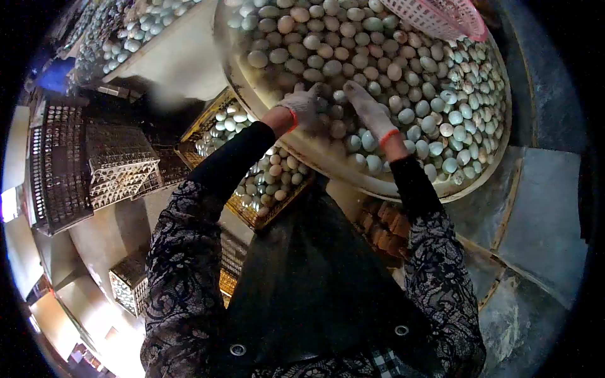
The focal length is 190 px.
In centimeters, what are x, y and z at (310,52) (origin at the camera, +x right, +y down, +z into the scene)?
(2.9, -34.7, 37.9)

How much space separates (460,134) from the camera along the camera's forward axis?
37.7 cm

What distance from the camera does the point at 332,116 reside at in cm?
41.8

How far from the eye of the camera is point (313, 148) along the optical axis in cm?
40.6

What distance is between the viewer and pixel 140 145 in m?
0.67

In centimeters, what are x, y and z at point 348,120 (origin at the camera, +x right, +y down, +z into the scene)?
(11.7, -17.3, 42.1)

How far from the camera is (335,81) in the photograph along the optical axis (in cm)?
40.0

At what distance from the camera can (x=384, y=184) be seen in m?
0.38

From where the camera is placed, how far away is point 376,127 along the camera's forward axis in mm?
336

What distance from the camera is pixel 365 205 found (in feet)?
3.75

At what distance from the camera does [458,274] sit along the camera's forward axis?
176 millimetres

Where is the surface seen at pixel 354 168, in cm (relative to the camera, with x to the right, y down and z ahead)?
(12.3, -5.8, 41.5)
